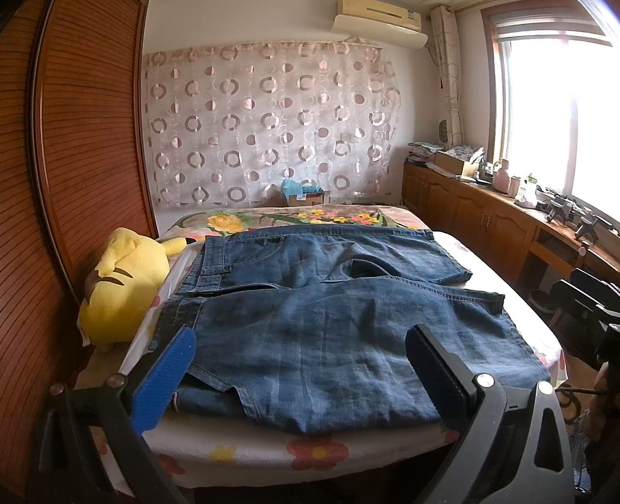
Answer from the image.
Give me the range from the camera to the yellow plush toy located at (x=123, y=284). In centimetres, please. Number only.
48.6
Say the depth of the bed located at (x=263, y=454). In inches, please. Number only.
6.8
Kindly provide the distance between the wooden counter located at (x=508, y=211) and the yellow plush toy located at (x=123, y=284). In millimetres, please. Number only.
1807
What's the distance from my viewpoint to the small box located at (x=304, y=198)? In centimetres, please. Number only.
200.8
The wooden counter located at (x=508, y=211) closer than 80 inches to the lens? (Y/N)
Y
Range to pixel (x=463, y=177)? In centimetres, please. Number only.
158.1
